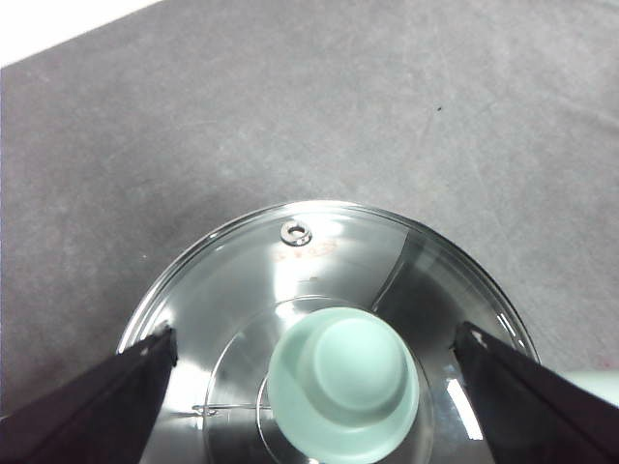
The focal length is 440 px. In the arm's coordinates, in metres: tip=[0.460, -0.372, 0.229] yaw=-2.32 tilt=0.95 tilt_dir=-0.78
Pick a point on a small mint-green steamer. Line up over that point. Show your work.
Small mint-green steamer: pixel (342, 384)
Where the gripper would land: (319, 340)
Gap right in the picture ≈ 0.007 m
Gap up in the picture ≈ -0.012 m
Picture right, in the arm's axes = (cos(yaw), sin(yaw)) = (cos(-2.32), sin(-2.32)) = (-0.681, -0.732)
Picture up, in the arm's axes = (-sin(yaw), cos(yaw)) = (0.732, -0.681)
Move = gap right × picture right + gap up × picture up = 0.007 × (-0.681, -0.732) + (-0.012) × (0.732, -0.681) = (-0.014, 0.003) m
Target = tip + move = (0.460, -0.372) + (-0.014, 0.003) = (0.446, -0.369) m
Length of the move = √((-0.014)² + 0.003²) = 0.014 m
Lined up before the move (within 0.02 m)? 0.014 < 0.02, so yes
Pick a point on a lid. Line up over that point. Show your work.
Lid: pixel (288, 261)
Where the gripper would land: (319, 340)
Gap right in the picture ≈ -0.011 m
Gap up in the picture ≈ 0.053 m
Picture right, in the arm's axes = (cos(yaw), sin(yaw)) = (cos(-2.32), sin(-2.32)) = (-0.681, -0.732)
Picture up, in the arm's axes = (-sin(yaw), cos(yaw)) = (0.732, -0.681)
Move = gap right × picture right + gap up × picture up = -0.011 × (-0.681, -0.732) + 0.053 × (0.732, -0.681) = (0.046, -0.028) m
Target = tip + move = (0.460, -0.372) + (0.046, -0.028) = (0.506, -0.400) m
Length of the move = √(0.046² + (-0.028)²) = 0.054 m
Lined up before the move (within 0.02 m)? 0.054 ≥ 0.02, so no
